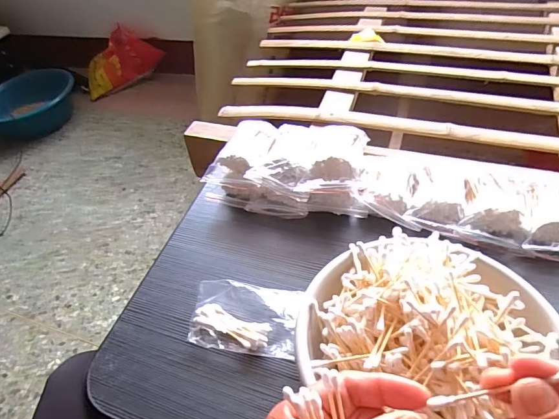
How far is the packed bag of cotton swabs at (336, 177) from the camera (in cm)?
46.4
